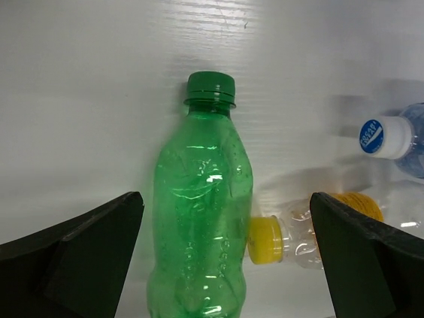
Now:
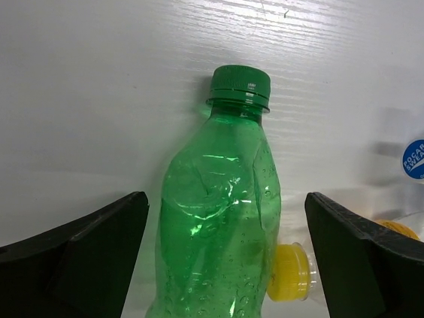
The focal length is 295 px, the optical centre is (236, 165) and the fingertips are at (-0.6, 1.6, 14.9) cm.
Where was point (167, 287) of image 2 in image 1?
[164, 260]
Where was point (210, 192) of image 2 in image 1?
[195, 176]
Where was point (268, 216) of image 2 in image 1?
[242, 192]
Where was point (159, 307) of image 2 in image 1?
[158, 277]
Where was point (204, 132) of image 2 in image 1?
[185, 127]
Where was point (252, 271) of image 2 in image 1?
[232, 237]
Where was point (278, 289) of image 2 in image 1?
[258, 254]
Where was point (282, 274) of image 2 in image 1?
[260, 241]
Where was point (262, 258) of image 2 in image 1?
[237, 224]
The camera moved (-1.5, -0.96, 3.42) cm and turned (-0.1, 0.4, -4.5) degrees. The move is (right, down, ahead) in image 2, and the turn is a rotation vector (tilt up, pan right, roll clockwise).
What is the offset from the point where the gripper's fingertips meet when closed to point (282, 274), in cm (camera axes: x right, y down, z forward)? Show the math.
In image 1: (260, 241)
Lens distortion: small
With the camera's turn undone = (260, 241) rotated by (0.1, -0.4, 4.5) degrees = (252, 242)
Shift in y = 242 - 274 = -32 px
Pixels from centre = 242 - 165 = 77 px
Depth = (focal length × move down - pixels from centre × move ahead) / shift = (295 × (-0.96) - 77 × 3.42) / (-32) = (-283.2 - 263.34) / (-32) = -546.54 / (-32) = 17.1 cm
Right of the camera = (x - centre x) × depth / focal length = (282 - 236) × 17.1 / 295 = 2.7 cm
Down from the camera = (y - centre y) × depth / focal length = (274 - 165) × 17.1 / 295 = 6.3 cm
From the fingertips = (right, down, depth) - fingertips = (2.7, 6.3, 17.1) - (-0.6, 1.6, 14.9) = (3.3, 4.7, 2.2) cm
Would closing now pinch that exact spot? no
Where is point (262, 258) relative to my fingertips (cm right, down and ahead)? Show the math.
In image 1: (237, 224)
Lens distortion: small
With the camera's turn undone = (237, 224) rotated by (0.1, -0.4, 4.5) degrees = (230, 223)
Shift in y = 223 - 258 = -35 px
Pixels from centre = 223 - 165 = 58 px
Depth = (focal length × move down - pixels from centre × move ahead) / shift = (295 × (-0.96) - 58 × 3.42) / (-35) = (-283.2 - 198.36) / (-35) = -481.56 / (-35) = 13.8 cm
Right of the camera = (x - centre x) × depth / focal length = (262 - 236) × 13.8 / 295 = 1.2 cm
Down from the camera = (y - centre y) × depth / focal length = (258 - 165) × 13.8 / 295 = 4.4 cm
From the fingertips = (right, down, depth) - fingertips = (1.2, 4.4, 13.8) - (-0.6, 1.6, 14.9) = (1.8, 2.8, -1.1) cm
Would closing now pinch that exact spot? maybe
